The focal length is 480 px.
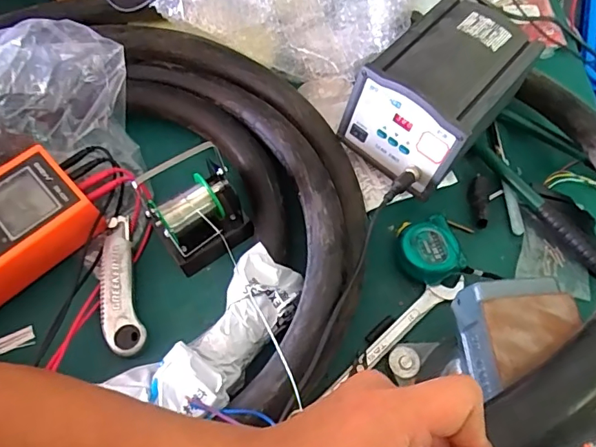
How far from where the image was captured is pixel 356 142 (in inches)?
21.37

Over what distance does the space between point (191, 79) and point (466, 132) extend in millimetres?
333

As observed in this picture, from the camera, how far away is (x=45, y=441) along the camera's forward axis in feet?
0.802

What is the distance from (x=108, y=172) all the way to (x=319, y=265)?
0.267 metres

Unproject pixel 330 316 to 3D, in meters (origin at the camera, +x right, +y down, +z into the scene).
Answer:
(0.028, 0.079, 0.411)

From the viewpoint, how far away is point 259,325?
0.446 meters

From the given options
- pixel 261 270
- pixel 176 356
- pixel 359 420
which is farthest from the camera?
pixel 261 270

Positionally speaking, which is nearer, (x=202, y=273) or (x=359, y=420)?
(x=359, y=420)

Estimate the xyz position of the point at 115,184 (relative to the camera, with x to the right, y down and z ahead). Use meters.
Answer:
(-0.201, -0.043, 0.527)

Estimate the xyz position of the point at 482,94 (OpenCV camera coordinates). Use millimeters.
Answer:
(186, -130, 469)

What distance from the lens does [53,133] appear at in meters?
0.549

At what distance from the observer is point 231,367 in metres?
0.426

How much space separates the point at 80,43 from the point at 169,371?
369 mm

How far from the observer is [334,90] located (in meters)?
0.614

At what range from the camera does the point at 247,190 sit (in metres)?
0.533

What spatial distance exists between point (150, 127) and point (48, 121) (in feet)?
0.368

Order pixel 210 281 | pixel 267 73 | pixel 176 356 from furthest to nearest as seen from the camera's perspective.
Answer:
pixel 267 73 → pixel 210 281 → pixel 176 356

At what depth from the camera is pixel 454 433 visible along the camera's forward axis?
20.6cm

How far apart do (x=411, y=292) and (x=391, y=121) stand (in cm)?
18.2

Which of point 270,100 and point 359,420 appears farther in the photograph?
point 270,100

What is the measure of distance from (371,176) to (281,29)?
0.750 ft

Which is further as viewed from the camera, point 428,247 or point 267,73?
point 267,73

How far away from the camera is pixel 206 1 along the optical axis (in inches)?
23.67
